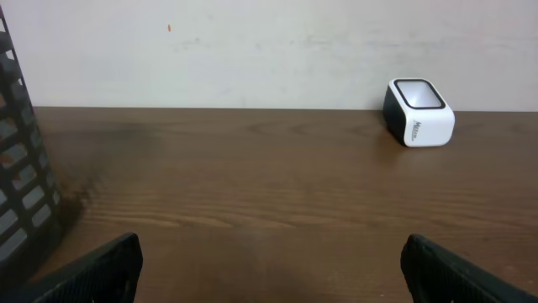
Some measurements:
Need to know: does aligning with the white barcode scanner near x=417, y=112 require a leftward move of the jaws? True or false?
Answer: False.
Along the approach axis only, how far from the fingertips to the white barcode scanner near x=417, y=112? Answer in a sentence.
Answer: In the pointing direction, the distance still to close between the jaws and the white barcode scanner near x=417, y=112 is 36.4 centimeters.
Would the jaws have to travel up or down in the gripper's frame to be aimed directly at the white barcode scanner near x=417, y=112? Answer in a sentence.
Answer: In the tool frame, the vertical direction toward the white barcode scanner near x=417, y=112 is down.
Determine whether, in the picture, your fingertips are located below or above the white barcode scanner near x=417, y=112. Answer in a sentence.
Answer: The fingertips appear below the white barcode scanner near x=417, y=112 in the picture.
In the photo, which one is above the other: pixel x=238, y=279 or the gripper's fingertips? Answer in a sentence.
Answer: The gripper's fingertips appear above pixel x=238, y=279 in the photo.
